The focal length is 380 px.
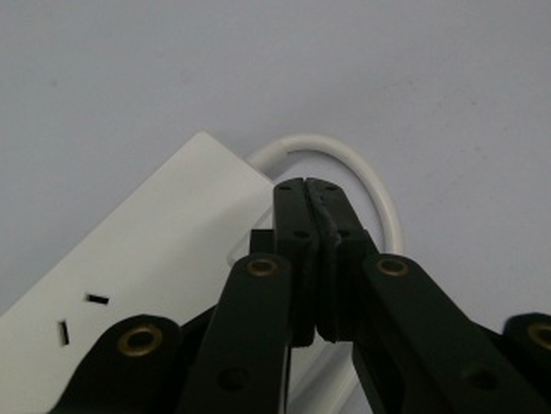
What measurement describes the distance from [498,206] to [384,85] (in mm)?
77

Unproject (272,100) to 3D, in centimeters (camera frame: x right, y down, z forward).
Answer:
(-0.1, -5.1, 17.9)

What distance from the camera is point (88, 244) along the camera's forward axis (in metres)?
0.129

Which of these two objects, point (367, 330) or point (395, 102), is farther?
point (395, 102)

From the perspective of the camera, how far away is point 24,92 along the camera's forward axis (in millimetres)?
181

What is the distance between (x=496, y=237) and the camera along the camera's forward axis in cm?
15.6

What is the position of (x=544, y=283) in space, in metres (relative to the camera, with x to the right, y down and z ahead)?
(0.109, 0.031, 0.149)

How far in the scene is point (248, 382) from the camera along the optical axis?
50 millimetres

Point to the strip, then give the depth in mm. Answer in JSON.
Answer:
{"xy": [138, 266], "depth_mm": 126}

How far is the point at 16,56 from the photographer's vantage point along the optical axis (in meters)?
0.189

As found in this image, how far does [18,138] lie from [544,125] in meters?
0.248

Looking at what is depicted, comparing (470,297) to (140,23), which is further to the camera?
(140,23)

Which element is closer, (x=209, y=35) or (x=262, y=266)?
(x=262, y=266)

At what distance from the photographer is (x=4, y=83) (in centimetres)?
18.3

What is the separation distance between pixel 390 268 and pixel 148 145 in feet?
0.431

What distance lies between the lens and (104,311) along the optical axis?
0.396 ft

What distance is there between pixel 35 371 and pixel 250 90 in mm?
140

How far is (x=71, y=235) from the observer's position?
15.5cm
